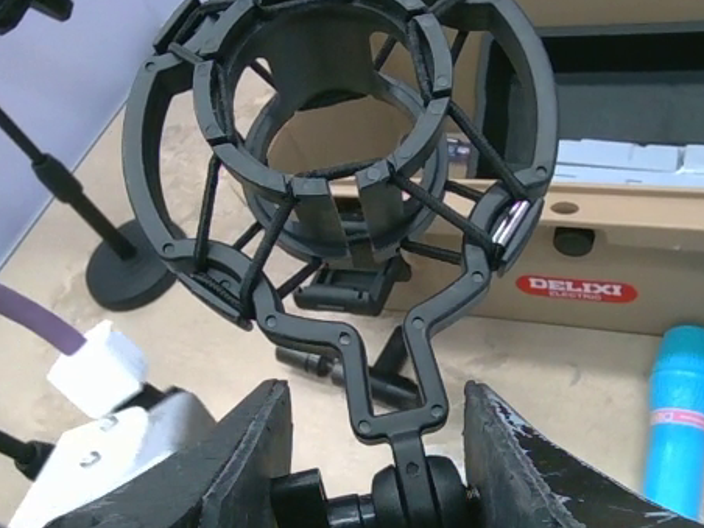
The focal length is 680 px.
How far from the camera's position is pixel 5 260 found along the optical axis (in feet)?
2.676

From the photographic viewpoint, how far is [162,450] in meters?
0.160

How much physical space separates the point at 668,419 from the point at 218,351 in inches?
14.51

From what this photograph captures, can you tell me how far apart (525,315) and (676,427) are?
0.137 m

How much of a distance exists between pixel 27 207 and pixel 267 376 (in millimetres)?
468

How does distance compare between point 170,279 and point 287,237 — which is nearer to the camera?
point 287,237

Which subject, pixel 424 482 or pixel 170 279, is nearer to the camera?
pixel 424 482

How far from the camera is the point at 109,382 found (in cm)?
18.6

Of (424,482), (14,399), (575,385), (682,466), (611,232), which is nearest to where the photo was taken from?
(424,482)

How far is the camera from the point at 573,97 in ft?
1.747

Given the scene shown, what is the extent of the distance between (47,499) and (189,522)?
10.3 centimetres

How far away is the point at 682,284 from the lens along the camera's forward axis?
1.288ft

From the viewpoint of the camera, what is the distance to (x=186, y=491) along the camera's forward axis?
8.1 centimetres

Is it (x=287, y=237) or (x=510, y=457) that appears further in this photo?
(x=287, y=237)

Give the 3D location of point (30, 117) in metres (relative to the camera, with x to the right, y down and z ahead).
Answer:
(-0.386, -0.175, 0.845)

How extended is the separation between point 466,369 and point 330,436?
0.115 m

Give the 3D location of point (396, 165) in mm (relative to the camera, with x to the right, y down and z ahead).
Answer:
(9, -18, 131)

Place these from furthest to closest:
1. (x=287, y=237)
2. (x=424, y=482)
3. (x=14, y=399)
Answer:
(x=14, y=399) → (x=287, y=237) → (x=424, y=482)

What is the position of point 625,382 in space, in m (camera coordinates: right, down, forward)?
(0.191, 0.083, 0.459)

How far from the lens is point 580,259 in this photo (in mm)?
406

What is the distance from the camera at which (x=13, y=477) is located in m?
0.588

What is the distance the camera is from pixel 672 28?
475 mm

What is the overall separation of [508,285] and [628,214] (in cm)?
13.7
